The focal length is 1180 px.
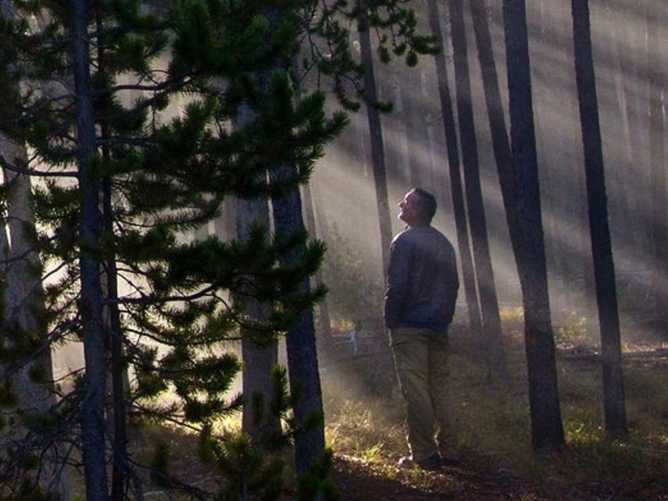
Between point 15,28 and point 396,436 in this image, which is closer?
point 15,28

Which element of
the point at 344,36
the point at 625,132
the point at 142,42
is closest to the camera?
the point at 142,42

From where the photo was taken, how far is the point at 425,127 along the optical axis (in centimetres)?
4534

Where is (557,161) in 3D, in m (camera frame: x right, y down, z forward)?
(7.93, -3.17, 41.59)

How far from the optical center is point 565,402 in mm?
17297

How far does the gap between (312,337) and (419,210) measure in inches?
118

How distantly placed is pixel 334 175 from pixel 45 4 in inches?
1676

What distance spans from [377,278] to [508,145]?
14252mm

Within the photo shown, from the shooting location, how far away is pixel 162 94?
580cm

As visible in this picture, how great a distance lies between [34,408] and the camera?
19.3 ft

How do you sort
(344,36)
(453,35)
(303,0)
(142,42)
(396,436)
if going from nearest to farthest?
1. (142,42)
2. (303,0)
3. (344,36)
4. (396,436)
5. (453,35)

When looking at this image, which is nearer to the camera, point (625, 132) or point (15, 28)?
point (15, 28)

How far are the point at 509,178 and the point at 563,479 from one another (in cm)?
821

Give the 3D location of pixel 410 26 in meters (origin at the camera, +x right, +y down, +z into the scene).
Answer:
(0.73, -2.15, 11.21)

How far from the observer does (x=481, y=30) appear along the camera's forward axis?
19.3m

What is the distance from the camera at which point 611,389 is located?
46.9ft

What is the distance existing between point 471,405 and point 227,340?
11.0 metres

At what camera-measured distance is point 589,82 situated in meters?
14.3

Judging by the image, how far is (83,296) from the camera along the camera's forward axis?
226 inches

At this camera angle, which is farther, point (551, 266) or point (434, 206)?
point (551, 266)

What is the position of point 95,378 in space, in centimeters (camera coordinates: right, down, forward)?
(-116, 62, 580)

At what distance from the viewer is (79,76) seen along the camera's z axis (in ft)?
19.2

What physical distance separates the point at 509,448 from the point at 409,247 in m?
3.45
